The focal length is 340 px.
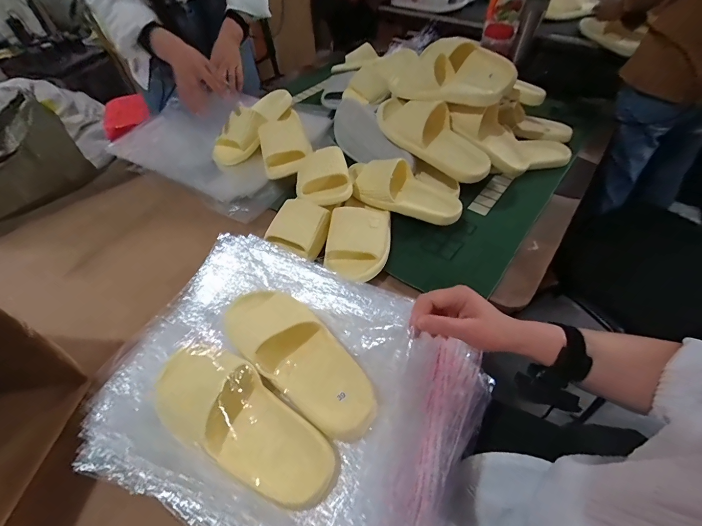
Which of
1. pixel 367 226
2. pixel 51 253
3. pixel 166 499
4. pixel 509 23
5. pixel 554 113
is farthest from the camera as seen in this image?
pixel 509 23

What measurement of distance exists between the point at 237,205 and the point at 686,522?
76.0 cm

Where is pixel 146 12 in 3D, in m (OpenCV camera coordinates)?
(-0.479, -0.588, 0.787)

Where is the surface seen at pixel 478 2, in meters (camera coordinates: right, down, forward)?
(0.632, -1.294, 1.665)

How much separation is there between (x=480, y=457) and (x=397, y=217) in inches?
16.88

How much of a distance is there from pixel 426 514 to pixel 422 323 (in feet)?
0.65

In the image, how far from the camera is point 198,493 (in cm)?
36.6

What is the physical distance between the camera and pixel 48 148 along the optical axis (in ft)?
2.67

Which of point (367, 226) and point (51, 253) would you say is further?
point (51, 253)

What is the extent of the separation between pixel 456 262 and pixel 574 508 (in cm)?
39.6

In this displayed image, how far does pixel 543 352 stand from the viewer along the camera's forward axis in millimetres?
394

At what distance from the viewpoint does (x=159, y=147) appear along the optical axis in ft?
2.56

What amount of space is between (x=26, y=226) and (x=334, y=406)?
765 millimetres

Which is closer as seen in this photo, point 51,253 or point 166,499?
point 166,499

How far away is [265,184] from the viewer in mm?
755

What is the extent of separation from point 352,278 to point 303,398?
231mm

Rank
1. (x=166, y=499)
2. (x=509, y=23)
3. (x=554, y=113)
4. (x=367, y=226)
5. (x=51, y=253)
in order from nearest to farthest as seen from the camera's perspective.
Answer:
(x=166, y=499) < (x=367, y=226) < (x=51, y=253) < (x=554, y=113) < (x=509, y=23)

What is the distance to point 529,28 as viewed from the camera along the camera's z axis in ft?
3.96

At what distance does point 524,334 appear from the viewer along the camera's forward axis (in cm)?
39.8

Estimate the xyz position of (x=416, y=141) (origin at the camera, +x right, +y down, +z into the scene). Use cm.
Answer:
(13.3, -24.8, 68.6)

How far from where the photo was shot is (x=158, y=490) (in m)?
0.37

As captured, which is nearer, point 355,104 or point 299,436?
point 299,436

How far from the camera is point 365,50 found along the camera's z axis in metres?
1.02
